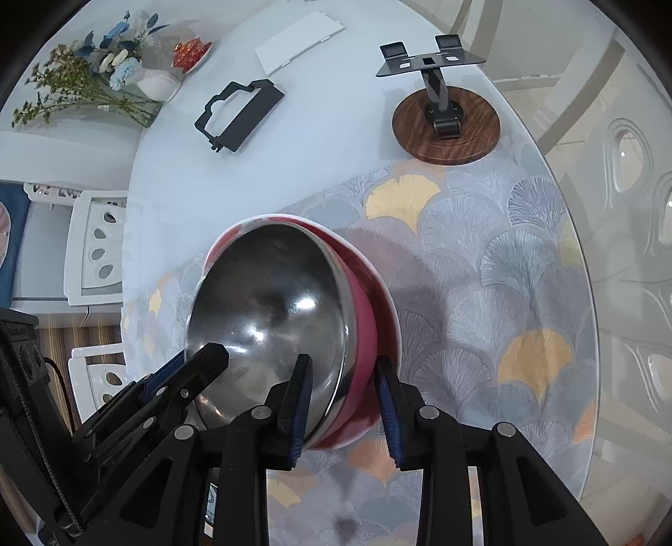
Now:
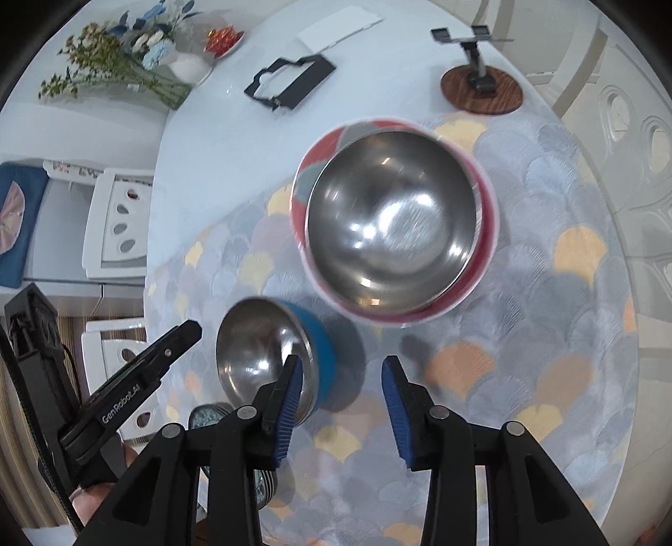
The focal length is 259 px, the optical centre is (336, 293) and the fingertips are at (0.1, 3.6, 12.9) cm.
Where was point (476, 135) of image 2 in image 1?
[424, 199]
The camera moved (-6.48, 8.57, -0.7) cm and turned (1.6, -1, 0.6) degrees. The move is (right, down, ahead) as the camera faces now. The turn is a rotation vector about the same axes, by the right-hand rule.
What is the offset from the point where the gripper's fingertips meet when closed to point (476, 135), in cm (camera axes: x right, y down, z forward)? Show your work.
In image 1: (424, 199)
Lens distortion: too large to triangulate
Depth by eye ~ 18.9 cm
Right of the camera ~ 13.6 cm
Down from the camera ~ -15.4 cm
Offset = (right, down, depth) - fingertips = (13.6, -15.4, 18.9) - (0.1, 3.6, 12.9) = (13.5, -19.0, 6.0) cm
Between the fingers? no
